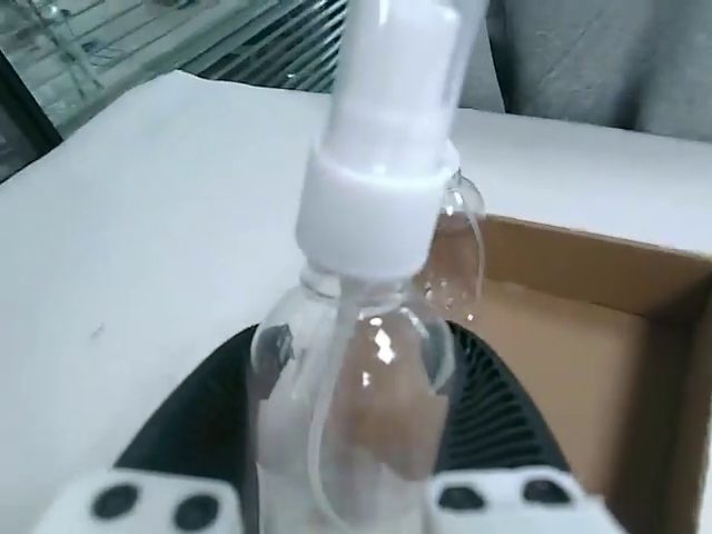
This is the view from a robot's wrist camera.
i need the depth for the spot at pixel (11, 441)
32.4 centimetres.
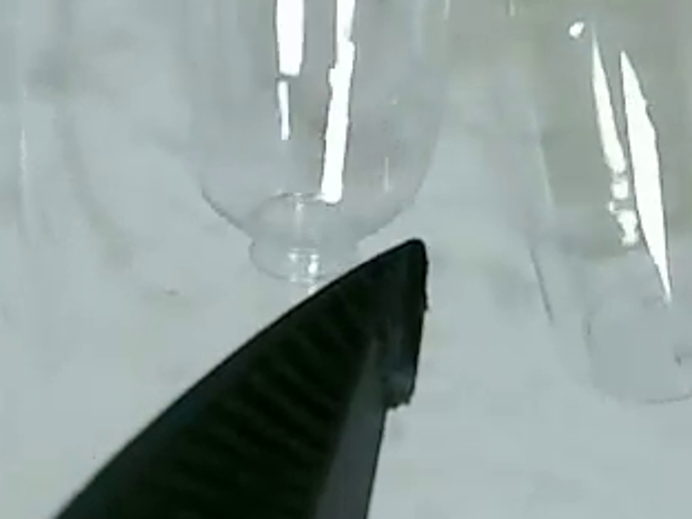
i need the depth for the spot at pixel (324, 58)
20.2 centimetres.
